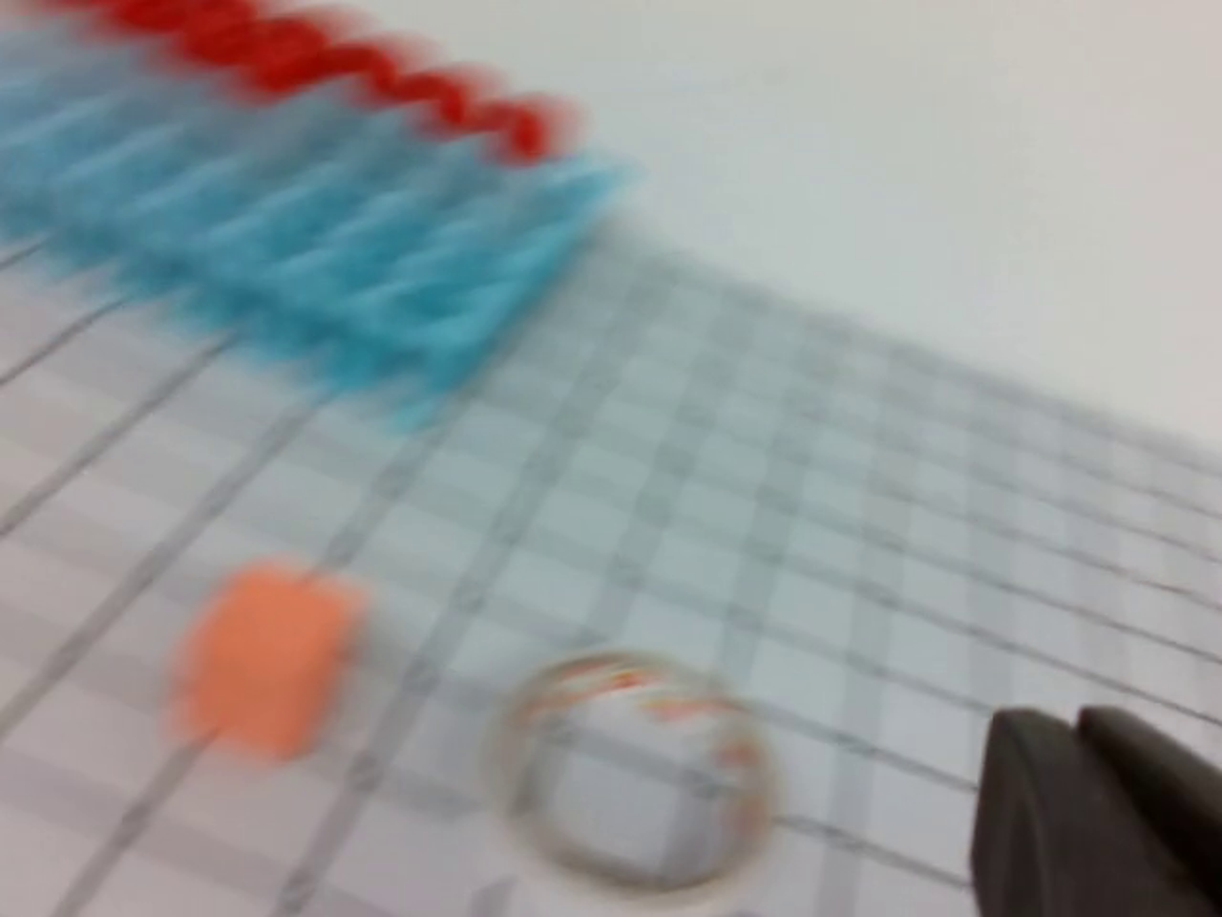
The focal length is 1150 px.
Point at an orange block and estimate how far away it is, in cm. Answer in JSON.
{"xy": [264, 654], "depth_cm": 32.5}
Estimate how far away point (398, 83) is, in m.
0.60
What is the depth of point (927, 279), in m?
0.65
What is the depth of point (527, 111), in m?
0.61
